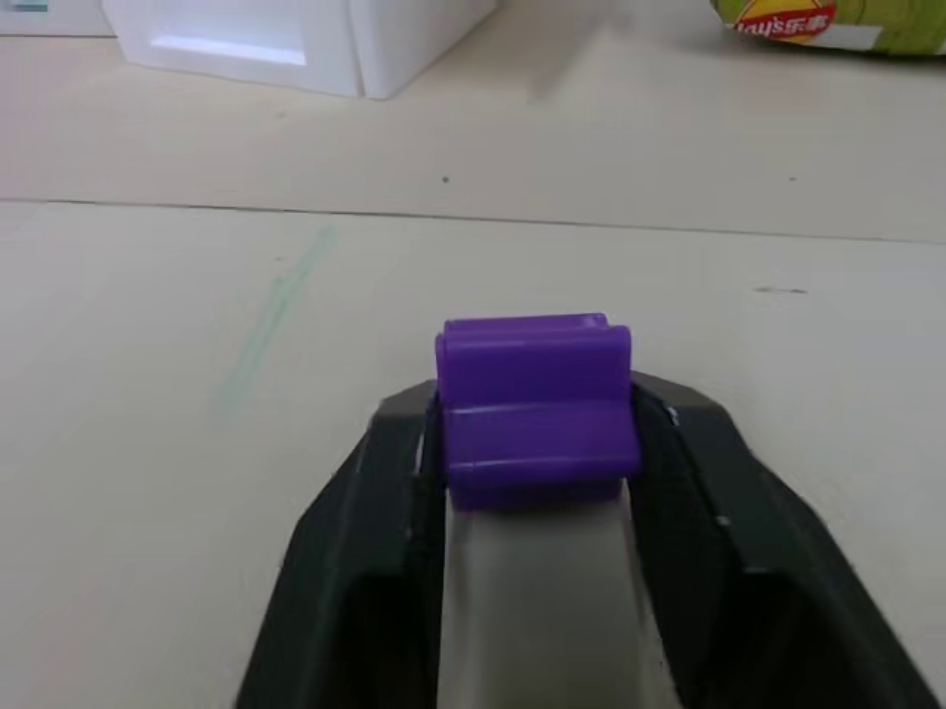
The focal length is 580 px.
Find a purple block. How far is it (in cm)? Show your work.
Position in the image: (540, 432)
Edges: (530, 318), (546, 502)
Size in pixels = √((546 − 530)² + (502 − 318)²) = 185 px
Real size ≈ 2.8 cm
Distance = focal length × real size ÷ size in pixels = 580 × 2.8 ÷ 185 = 8.8 cm
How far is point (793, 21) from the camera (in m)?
0.234
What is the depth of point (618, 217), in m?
0.163
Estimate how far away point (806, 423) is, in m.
0.112
